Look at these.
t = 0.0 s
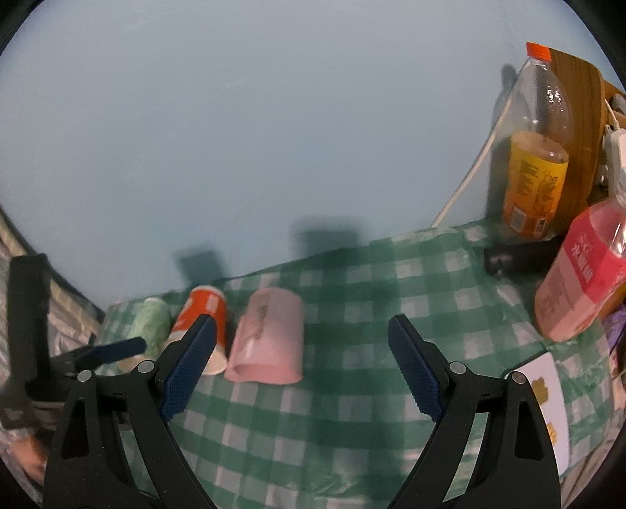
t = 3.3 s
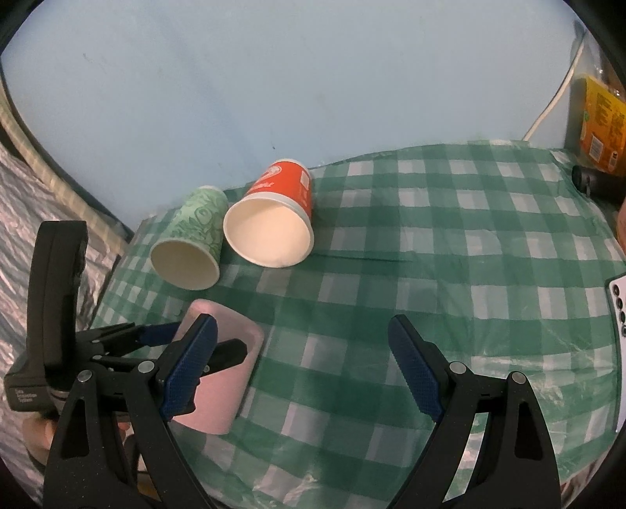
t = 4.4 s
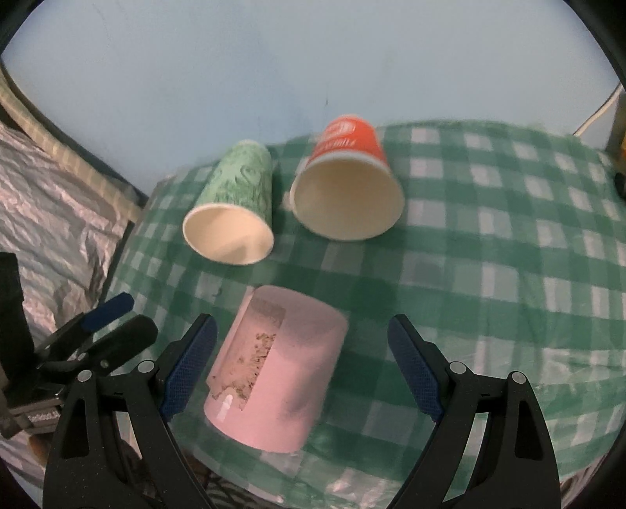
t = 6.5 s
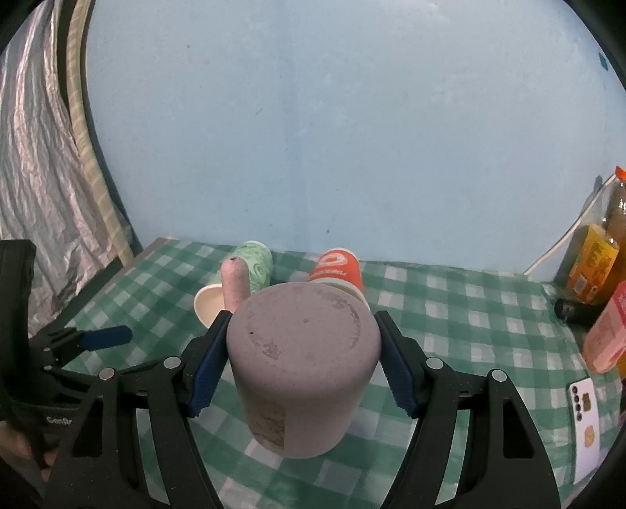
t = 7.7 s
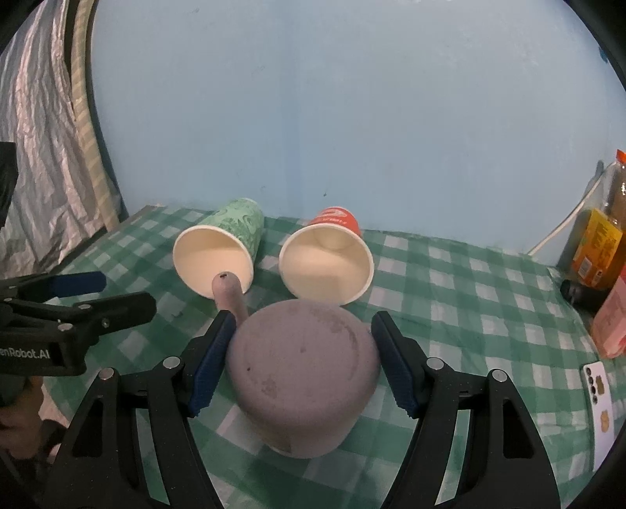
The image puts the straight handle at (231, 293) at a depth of 13 centimeters.
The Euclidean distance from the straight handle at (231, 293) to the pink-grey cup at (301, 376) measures 7 centimeters.
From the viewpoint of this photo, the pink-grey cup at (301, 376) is 9 centimeters away.
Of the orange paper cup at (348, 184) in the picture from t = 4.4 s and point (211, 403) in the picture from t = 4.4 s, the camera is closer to point (211, 403) in the picture from t = 4.4 s.
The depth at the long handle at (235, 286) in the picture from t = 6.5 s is 15 centimeters.
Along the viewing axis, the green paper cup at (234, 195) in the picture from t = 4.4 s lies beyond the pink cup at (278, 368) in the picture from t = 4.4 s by 8 centimeters.
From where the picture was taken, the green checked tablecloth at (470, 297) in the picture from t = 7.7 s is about 24 centimeters away.
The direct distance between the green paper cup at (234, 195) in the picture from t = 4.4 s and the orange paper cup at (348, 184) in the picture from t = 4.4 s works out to 10 centimeters.
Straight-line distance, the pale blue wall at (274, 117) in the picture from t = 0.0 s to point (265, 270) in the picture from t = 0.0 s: 24 centimeters.
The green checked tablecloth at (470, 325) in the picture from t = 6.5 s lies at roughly 26 centimeters from the camera.
